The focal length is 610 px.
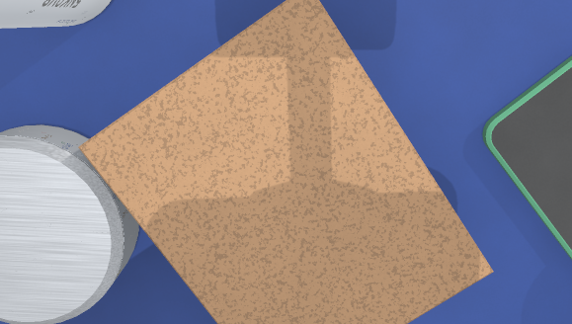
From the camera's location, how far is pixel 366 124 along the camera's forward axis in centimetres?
23.2

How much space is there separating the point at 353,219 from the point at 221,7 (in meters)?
0.109

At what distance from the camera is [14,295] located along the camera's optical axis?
26.3 cm

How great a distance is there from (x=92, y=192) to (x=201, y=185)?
0.048 m

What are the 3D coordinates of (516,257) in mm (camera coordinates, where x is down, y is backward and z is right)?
(46, -292, 112)

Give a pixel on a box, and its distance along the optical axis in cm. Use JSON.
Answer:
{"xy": [288, 192], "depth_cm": 23.9}

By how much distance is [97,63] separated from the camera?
0.275m

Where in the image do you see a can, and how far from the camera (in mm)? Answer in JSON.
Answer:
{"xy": [26, 226], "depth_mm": 256}

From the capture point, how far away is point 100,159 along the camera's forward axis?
0.777 feet

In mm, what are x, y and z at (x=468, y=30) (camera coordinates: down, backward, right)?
(-58, -268, 81)

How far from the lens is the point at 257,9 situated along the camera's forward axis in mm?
268

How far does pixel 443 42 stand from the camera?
0.885ft

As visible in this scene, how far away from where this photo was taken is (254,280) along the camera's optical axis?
247 mm

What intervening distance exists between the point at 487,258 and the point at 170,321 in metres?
0.159

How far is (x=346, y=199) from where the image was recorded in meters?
0.239
